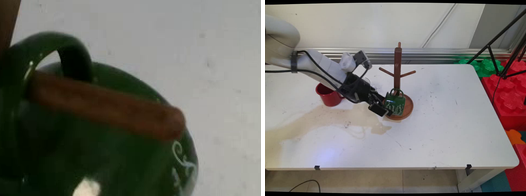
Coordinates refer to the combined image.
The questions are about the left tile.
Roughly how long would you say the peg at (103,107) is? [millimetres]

45 mm.

